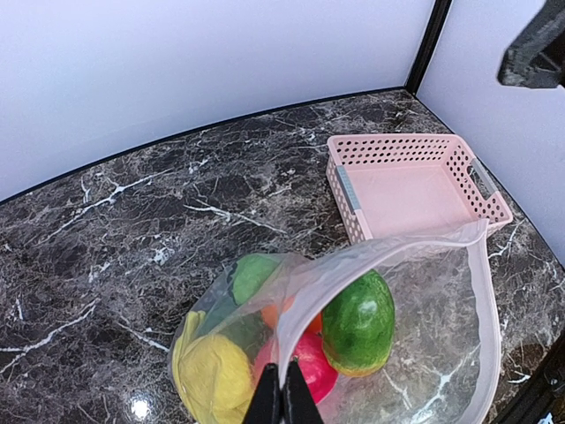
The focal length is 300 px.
At what distance from the camera does the spot at x=117, y=145 appear? (in m) A rough figure will do. Leave out the unit. 0.54
Which is the more faraway one, the spot at x=337, y=64 or the spot at x=488, y=412? spot at x=337, y=64
Which is farther out, the spot at x=151, y=341 or the spot at x=226, y=408? spot at x=151, y=341
which is nearer, the spot at x=218, y=207 or the spot at x=219, y=297 spot at x=219, y=297
Find the real distance, not the image one, between the spot at x=337, y=64 and the spot at x=151, y=341. (in m) A rough figure will do. Leave out the unit. 0.66
